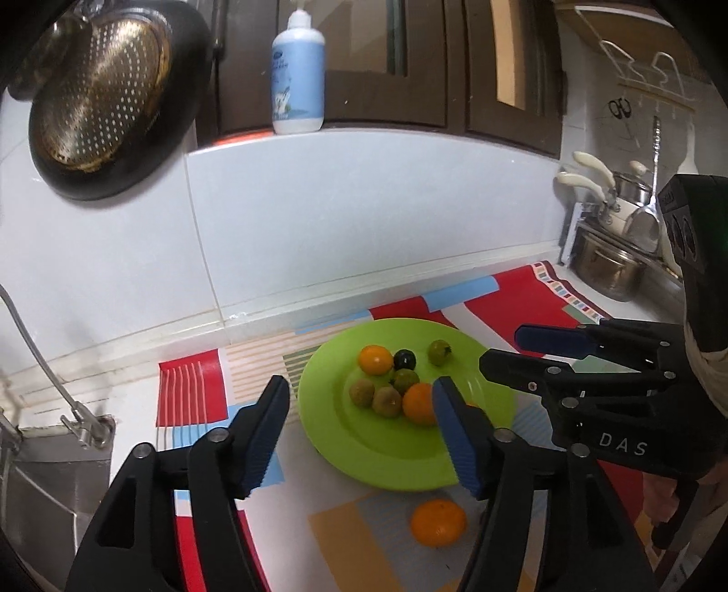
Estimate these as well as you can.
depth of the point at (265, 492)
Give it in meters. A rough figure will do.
0.19
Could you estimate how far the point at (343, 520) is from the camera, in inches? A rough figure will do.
7
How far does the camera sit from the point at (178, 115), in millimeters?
163
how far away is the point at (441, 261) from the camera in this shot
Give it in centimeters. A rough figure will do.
42
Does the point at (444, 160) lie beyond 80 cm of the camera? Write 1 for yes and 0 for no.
0
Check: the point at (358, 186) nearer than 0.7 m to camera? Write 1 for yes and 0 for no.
1
